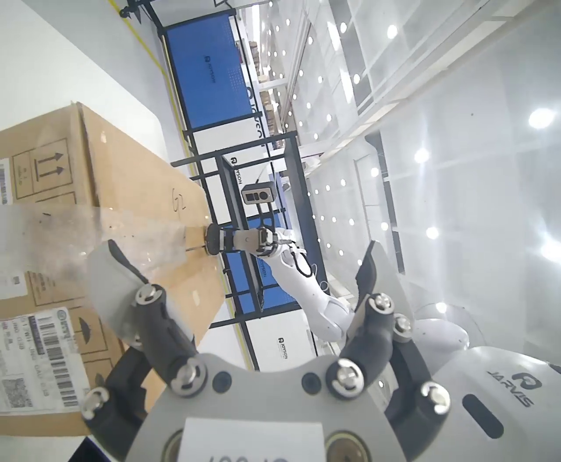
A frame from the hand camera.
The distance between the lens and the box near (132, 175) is 0.19 metres.
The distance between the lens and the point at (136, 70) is 1.97 metres.
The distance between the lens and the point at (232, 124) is 3.01 metres.
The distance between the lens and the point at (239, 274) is 3.09 metres.
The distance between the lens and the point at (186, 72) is 2.87 metres.
